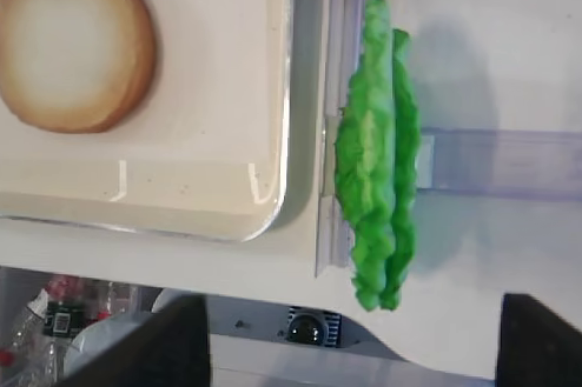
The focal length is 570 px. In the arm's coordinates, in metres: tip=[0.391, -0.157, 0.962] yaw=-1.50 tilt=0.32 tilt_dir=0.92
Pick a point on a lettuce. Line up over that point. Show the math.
Lettuce: at (377, 157)
Spot straight below the gripper: (408, 246)
Gap right in the picture ≈ -0.008 m
Gap up in the picture ≈ 0.033 m
Picture right, in the arm's axes = (cos(yaw), sin(yaw)) = (cos(-1.50), sin(-1.50)) = (0.071, -0.997)
Picture up, in the arm's axes = (-sin(yaw), cos(yaw)) = (0.997, 0.071)
Move = gap right × picture right + gap up × picture up = -0.008 × (0.071, -0.997) + 0.033 × (0.997, 0.071) = (0.032, 0.010) m
Target = tip + move = (0.391, -0.157) + (0.032, 0.010) = (0.423, -0.147) m
Length of the move = √(0.032² + 0.010²) = 0.034 m
Already lined up (within 0.02 m)? 0.034 ≥ 0.02, so no
